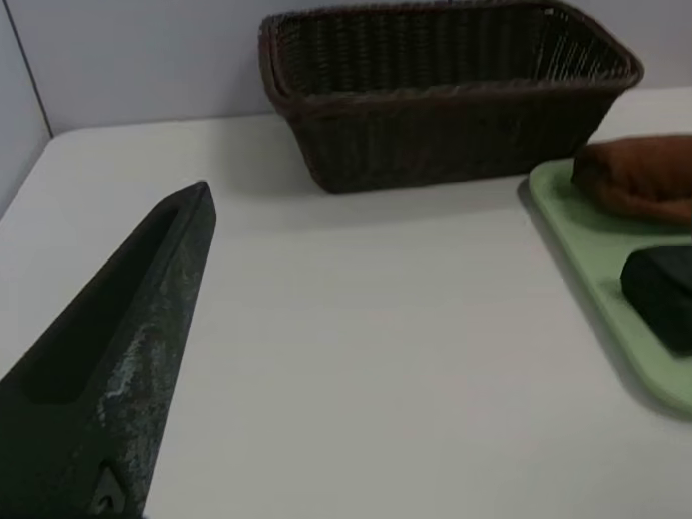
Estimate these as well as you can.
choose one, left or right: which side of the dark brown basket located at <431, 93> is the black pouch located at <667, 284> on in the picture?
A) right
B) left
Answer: A
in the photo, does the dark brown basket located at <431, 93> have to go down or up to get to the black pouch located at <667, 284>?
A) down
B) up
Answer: A
